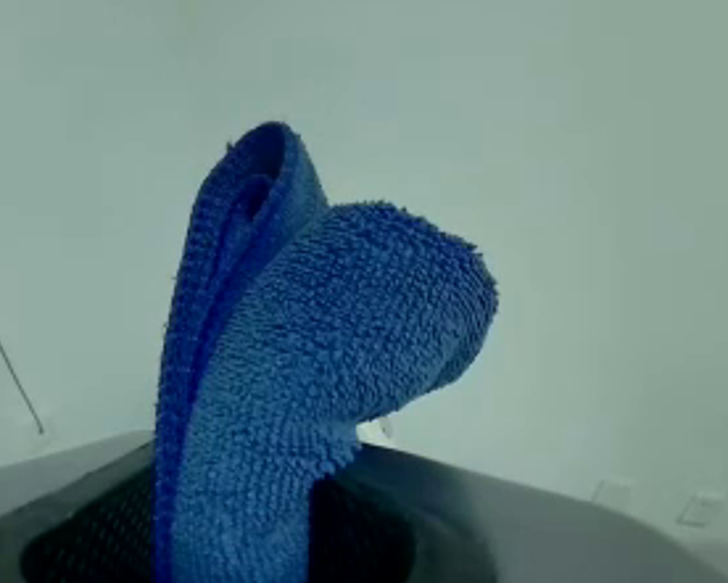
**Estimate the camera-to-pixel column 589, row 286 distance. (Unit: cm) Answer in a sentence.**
Its depth is about 85.1 centimetres.

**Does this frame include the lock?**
no

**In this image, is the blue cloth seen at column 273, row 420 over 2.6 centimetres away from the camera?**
yes

